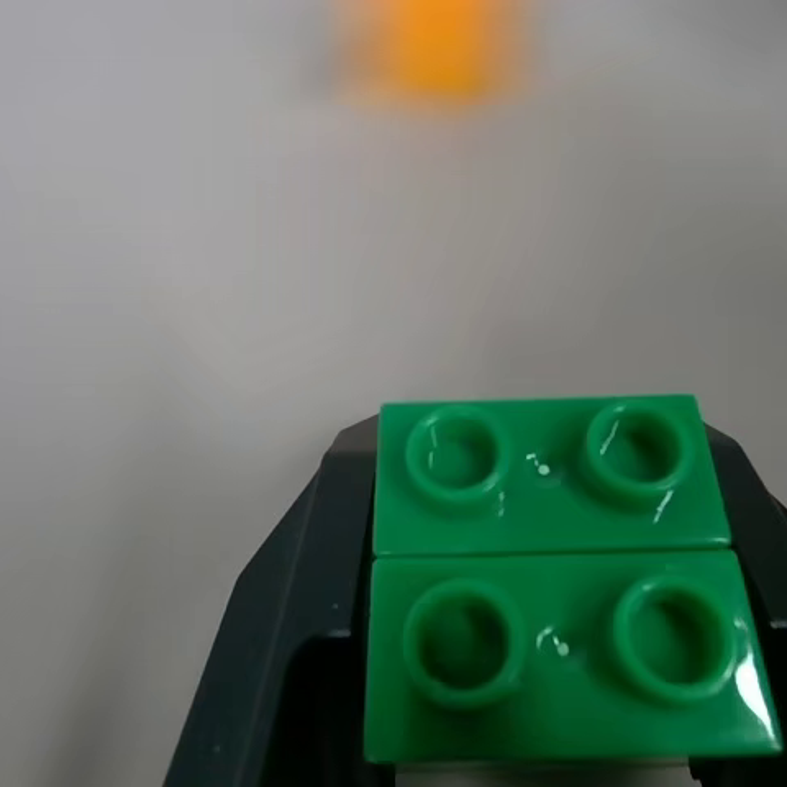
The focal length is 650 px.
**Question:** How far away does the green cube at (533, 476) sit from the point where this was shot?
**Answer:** Approximately 70 mm.

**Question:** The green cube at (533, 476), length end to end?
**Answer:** I'd guess 37 mm.

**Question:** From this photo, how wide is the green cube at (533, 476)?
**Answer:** Roughly 17 mm.

